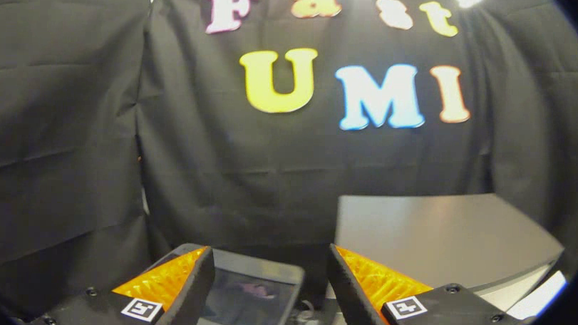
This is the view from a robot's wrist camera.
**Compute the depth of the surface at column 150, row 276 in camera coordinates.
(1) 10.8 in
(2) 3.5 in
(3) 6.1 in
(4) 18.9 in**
(2)

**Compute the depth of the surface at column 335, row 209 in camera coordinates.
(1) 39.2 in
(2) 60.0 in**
(1)

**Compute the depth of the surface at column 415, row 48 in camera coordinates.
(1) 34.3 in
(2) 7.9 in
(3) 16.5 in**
(1)

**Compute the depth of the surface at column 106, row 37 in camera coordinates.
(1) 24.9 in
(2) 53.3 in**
(1)

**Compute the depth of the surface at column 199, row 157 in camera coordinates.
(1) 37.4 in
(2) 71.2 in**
(1)

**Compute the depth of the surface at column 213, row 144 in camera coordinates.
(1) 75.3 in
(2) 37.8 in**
(2)

